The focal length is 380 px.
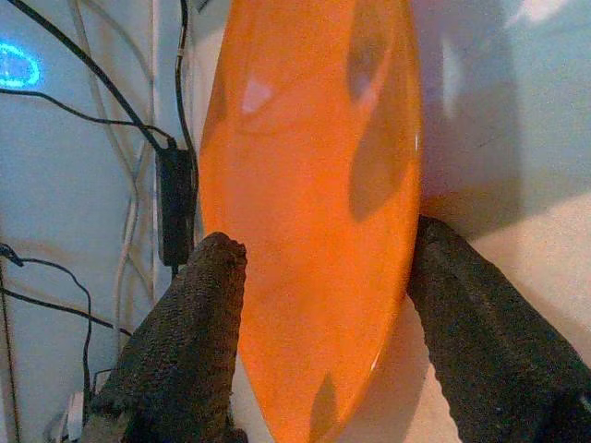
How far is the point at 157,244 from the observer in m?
0.453

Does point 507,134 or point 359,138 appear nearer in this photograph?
point 507,134

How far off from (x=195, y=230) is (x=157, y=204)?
6.7 centimetres

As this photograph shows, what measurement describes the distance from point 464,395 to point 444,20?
82 mm

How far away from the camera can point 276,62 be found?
7.37 inches

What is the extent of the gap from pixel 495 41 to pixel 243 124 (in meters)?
0.174

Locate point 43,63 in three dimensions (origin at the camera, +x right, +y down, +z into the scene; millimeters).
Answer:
(-246, -155, 355)

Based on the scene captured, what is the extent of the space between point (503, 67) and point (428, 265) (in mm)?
44

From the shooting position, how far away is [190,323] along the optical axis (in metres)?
0.067

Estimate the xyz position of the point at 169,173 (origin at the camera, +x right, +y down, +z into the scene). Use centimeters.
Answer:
(-13.8, -5.2, 39.6)

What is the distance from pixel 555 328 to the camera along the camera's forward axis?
0.067m

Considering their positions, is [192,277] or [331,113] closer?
[192,277]

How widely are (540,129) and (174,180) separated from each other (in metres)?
0.373

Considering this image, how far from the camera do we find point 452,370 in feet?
0.253

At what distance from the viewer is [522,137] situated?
7.4 cm

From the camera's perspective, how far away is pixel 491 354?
0.065 metres

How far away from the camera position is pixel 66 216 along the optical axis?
40.6cm

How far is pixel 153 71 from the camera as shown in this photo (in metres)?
0.404

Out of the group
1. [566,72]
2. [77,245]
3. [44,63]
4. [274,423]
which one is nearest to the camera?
[566,72]

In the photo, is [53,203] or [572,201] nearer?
[572,201]

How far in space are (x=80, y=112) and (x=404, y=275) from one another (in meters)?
0.405

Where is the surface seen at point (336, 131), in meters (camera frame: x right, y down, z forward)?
(0.014, -0.034, 0.137)

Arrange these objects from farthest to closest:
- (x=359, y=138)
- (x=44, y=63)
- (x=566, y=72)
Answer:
(x=44, y=63) → (x=359, y=138) → (x=566, y=72)
